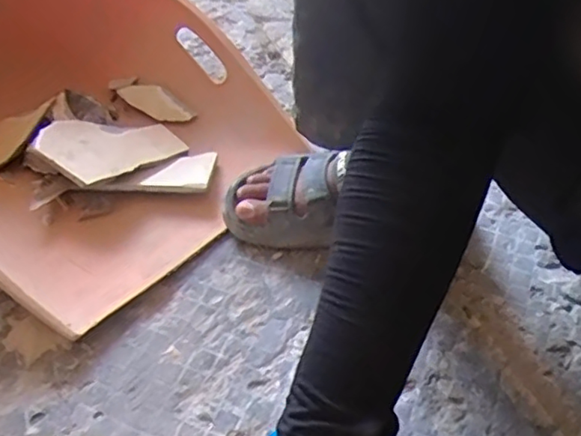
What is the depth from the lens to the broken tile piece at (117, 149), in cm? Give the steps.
Edges: (30, 143), (187, 150)
Physical size across the view: about 18.5 cm
Apparent size = sqrt((187 - 30)^2 + (150 - 143)^2) = 157 px
Focal length: about 590 px
Depth = focal length * physical size / apparent size = 590 * 18.5 / 157 = 69.5 cm
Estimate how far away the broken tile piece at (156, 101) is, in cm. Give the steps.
Edges: (127, 86), (189, 120)
Physical size across the view: about 9.4 cm
Apparent size = sqrt((189 - 127)^2 + (120 - 86)^2) = 71 px
Depth = focal length * physical size / apparent size = 590 * 9.4 / 71 = 78.1 cm
